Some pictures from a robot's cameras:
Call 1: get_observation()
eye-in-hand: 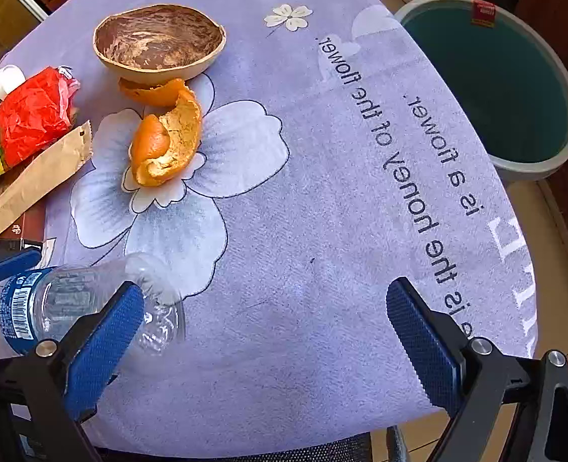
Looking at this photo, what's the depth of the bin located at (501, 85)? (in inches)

12.4in.

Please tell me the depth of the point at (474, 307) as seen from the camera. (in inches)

5.6in.

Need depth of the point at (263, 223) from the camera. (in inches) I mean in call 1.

6.9in.

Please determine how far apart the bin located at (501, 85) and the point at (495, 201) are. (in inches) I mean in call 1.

11.8in.

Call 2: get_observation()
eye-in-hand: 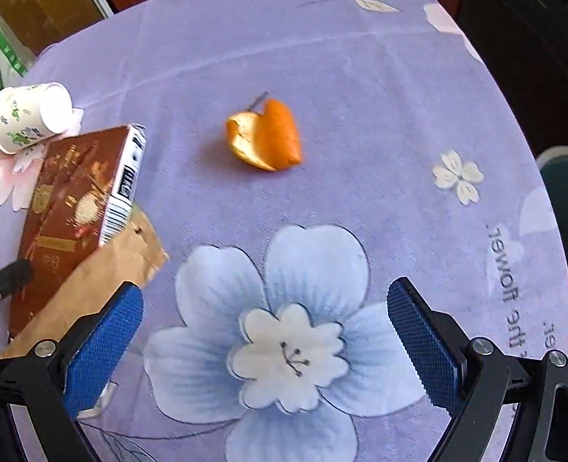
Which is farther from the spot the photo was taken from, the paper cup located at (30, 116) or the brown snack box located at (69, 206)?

The paper cup.

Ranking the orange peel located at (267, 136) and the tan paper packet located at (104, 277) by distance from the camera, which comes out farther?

The orange peel.

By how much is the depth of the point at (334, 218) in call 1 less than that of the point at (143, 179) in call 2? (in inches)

1.7in.

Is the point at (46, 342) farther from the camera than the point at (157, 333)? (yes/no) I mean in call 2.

No.

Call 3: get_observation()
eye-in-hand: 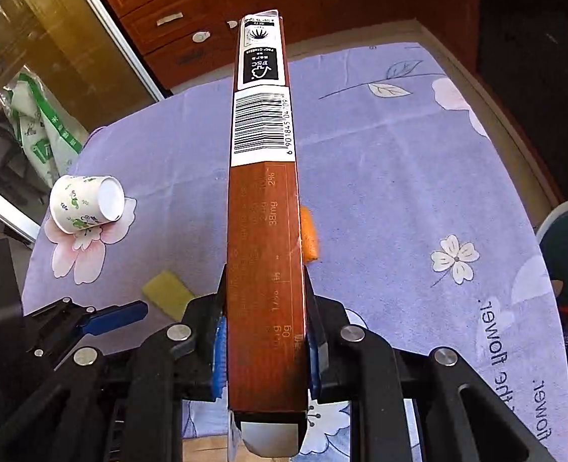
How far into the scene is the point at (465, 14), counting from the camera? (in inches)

26.4in.

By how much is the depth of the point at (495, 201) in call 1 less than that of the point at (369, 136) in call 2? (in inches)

2.0in.

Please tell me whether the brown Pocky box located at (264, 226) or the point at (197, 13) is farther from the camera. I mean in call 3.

The point at (197, 13).

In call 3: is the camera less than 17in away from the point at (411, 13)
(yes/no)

No.

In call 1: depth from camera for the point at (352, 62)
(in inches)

7.4in.

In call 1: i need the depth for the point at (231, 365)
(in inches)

6.3in.

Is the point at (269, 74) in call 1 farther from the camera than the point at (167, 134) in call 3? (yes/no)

No.

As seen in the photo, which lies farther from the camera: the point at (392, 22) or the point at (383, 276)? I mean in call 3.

The point at (392, 22).

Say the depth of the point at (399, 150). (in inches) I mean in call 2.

7.7in.

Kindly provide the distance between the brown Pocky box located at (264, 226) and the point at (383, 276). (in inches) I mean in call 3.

6.2in.

